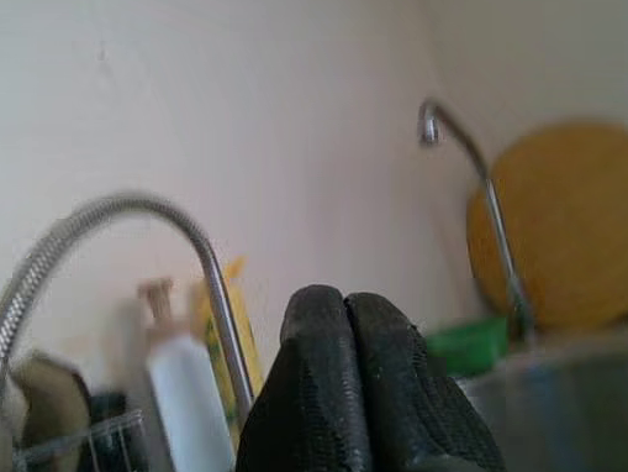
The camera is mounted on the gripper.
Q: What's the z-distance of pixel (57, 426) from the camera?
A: about 15.2 in
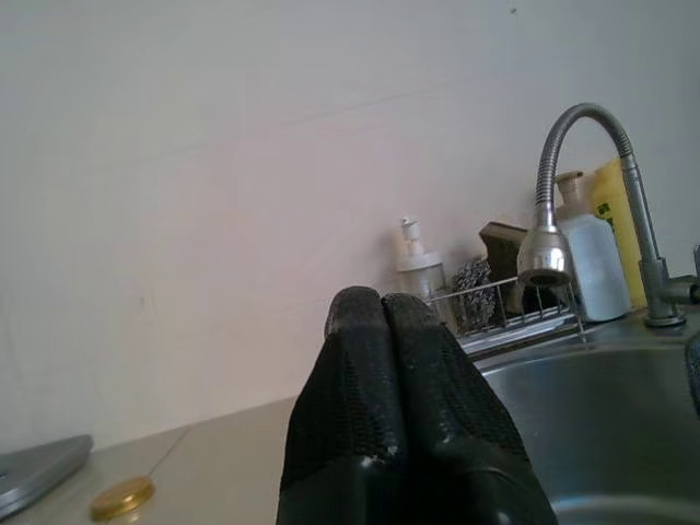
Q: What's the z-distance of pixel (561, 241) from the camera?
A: about 13.6 in
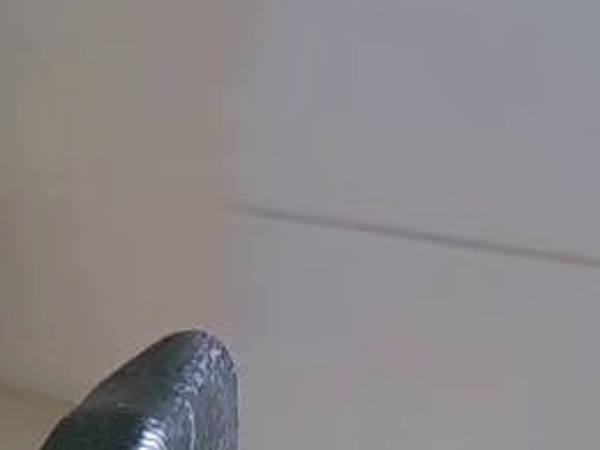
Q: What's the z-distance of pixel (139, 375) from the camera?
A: about 3.3 in
